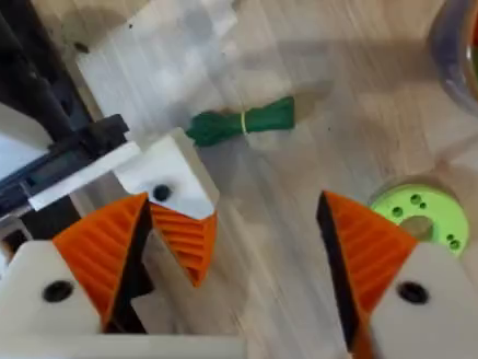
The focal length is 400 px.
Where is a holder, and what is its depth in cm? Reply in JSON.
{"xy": [433, 205], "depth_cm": 35.7}
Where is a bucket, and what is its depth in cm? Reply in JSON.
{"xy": [451, 67], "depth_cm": 28.3}
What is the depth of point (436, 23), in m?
0.32
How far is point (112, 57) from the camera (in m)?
0.38
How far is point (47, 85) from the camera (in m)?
0.24
